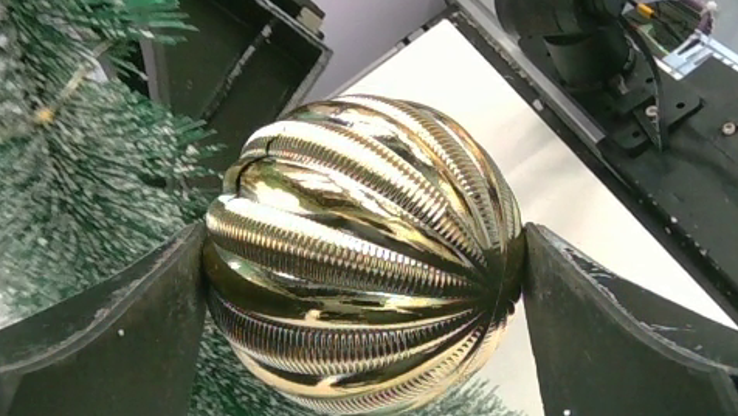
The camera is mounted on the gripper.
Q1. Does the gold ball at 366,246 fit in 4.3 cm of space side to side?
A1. no

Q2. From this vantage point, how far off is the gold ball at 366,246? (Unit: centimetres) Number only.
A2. 11.9

